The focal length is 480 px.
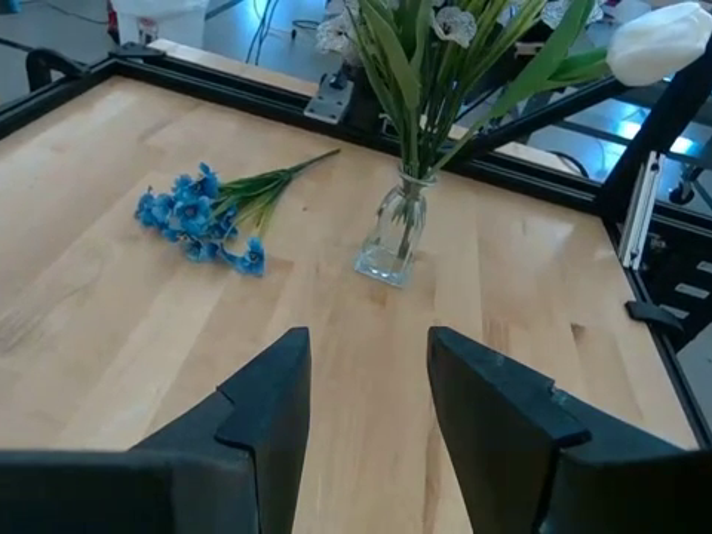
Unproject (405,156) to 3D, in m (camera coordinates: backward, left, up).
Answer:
(-0.397, -0.040, 0.090)

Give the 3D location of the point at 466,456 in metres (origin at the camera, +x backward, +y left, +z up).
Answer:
(-0.085, -0.019, -0.033)

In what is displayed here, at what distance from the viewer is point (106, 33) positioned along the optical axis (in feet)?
9.62

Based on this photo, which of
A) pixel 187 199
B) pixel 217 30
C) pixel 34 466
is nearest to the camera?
pixel 34 466

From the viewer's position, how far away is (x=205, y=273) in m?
0.42

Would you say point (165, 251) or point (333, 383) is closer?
point (333, 383)

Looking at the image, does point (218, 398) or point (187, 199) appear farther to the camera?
point (187, 199)

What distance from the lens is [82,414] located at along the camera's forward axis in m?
0.30

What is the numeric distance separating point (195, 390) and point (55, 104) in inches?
17.74

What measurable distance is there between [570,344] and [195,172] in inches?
17.10

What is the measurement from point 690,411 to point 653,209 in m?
0.36

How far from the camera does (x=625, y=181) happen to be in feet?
2.19

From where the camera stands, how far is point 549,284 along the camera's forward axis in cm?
54.4

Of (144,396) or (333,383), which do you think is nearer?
(144,396)

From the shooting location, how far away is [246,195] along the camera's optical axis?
0.51 meters

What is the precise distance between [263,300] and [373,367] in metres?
0.11

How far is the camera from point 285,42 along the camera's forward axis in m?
3.42

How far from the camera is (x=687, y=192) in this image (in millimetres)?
2832

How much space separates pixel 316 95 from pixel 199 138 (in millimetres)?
212

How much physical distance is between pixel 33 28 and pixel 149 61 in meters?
2.85

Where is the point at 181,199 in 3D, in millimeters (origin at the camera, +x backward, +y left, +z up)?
(-424, 157, 61)

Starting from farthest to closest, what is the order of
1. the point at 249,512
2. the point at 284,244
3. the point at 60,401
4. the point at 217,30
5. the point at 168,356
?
the point at 217,30 → the point at 284,244 → the point at 168,356 → the point at 60,401 → the point at 249,512

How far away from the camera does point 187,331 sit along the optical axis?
1.217ft
